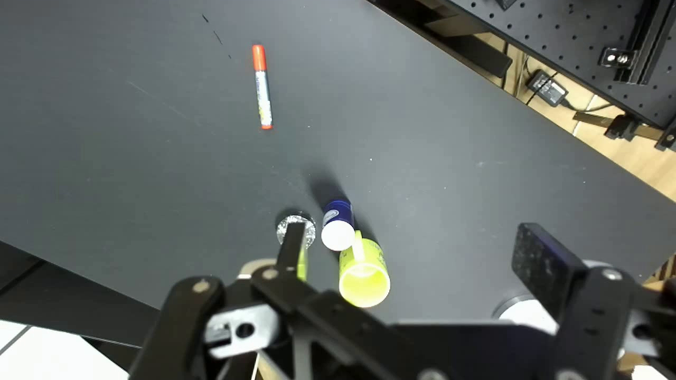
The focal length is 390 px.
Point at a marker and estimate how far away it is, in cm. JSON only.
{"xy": [256, 49], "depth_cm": 60.6}
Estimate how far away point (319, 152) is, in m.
0.677
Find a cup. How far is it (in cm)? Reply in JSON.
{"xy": [362, 269], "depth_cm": 69.8}
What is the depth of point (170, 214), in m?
0.717
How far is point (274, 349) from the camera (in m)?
0.115
